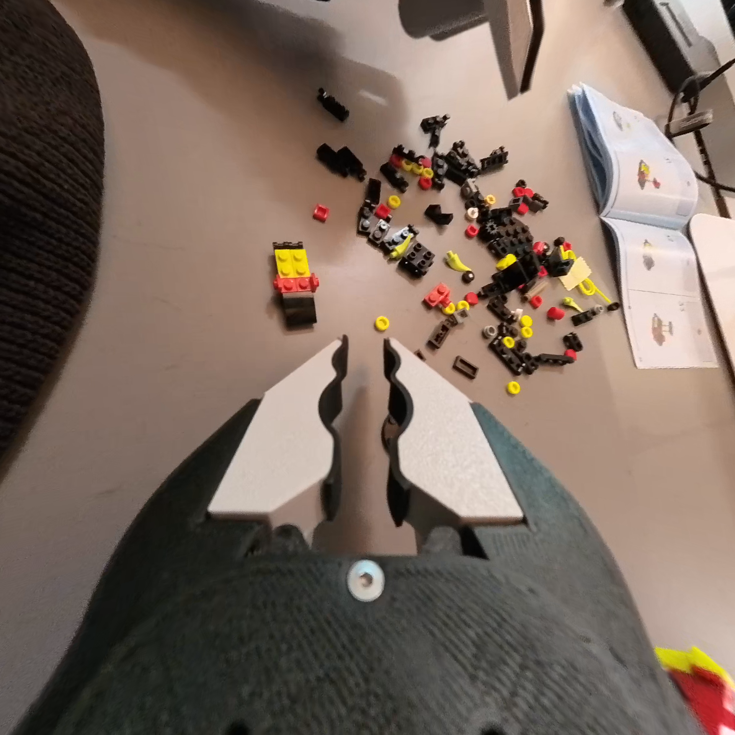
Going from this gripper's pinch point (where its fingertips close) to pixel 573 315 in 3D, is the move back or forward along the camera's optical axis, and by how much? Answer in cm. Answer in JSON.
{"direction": "forward", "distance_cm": 7.8}

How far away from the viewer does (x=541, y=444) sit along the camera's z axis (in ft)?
0.647

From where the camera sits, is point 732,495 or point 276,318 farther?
point 732,495

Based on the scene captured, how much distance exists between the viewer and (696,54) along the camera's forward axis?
1.114ft

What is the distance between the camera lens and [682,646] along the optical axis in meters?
0.195

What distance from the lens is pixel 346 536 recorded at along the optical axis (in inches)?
5.96

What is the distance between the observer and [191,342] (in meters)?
0.149

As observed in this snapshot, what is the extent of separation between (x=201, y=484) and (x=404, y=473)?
0.046 metres

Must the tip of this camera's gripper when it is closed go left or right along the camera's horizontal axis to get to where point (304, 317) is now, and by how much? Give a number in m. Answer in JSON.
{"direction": "left", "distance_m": 0.033}

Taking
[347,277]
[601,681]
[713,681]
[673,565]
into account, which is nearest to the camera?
[601,681]

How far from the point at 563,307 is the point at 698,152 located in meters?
0.309

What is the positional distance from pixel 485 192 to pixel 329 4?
17.4 cm

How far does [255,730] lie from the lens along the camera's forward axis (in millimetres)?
37

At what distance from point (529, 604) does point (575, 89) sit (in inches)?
16.20

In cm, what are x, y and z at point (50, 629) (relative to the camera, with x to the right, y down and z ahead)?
(-11.7, 9.7, 11.4)

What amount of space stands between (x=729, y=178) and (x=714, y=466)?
13.35 inches

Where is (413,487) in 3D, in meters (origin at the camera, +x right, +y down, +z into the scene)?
(0.010, 0.027, 0.069)

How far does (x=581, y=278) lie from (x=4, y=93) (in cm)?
32.3

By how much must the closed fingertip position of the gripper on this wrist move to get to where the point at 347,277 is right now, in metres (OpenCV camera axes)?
(-0.012, -0.039, 0.029)

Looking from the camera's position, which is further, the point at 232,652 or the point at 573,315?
the point at 573,315

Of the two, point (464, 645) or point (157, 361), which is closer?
point (464, 645)

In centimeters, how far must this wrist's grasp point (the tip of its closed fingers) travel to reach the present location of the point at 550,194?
21.9

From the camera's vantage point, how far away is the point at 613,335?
23.9 centimetres

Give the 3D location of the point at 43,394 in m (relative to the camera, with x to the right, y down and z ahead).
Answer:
(-0.134, 0.011, 0.128)

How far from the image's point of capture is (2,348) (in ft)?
0.365

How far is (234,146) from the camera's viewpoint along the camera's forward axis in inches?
6.96

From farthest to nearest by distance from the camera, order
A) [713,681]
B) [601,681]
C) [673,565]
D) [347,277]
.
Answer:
[673,565]
[347,277]
[713,681]
[601,681]
